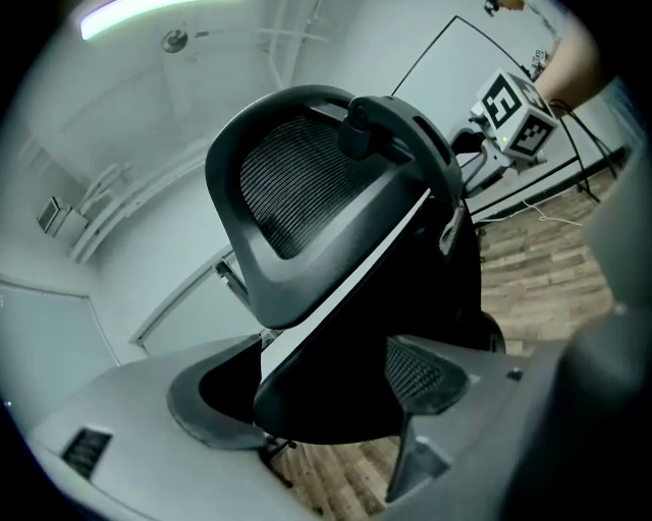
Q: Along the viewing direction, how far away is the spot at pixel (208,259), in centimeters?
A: Somewhere near 140.0 cm.
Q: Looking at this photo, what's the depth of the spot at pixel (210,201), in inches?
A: It's about 60.5 in away.
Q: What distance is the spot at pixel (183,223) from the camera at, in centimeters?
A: 137.4 cm.
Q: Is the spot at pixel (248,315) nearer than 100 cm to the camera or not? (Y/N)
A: N
